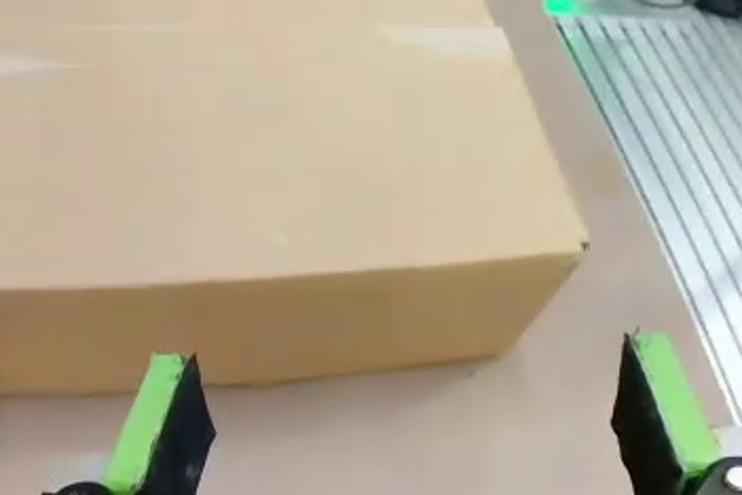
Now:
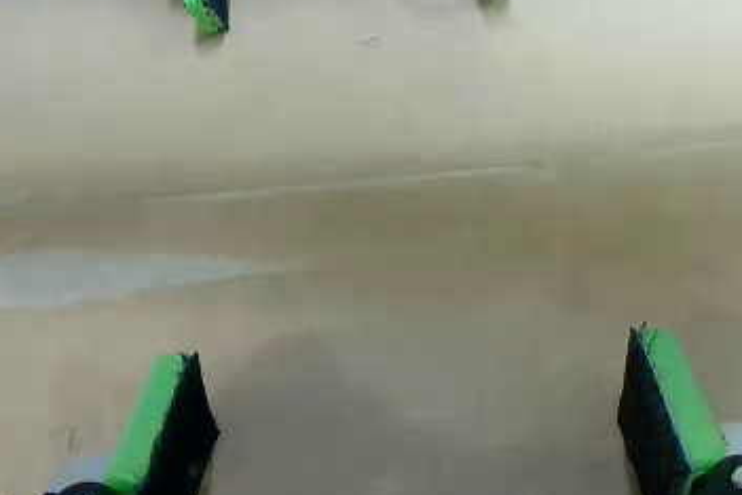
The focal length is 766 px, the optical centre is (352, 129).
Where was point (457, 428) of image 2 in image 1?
[154, 151]
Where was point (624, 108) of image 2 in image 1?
[267, 11]
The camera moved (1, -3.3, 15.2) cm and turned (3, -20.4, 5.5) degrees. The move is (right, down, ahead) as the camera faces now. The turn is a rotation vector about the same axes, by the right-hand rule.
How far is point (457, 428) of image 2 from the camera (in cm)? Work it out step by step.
Same point in image 1: (154, 151)
Lens distortion: too large to triangulate
Estimated depth ≈ 14.3 cm
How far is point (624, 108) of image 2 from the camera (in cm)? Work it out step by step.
Same point in image 1: (267, 11)
Lens distortion: too large to triangulate
Estimated depth ≈ 19.3 cm
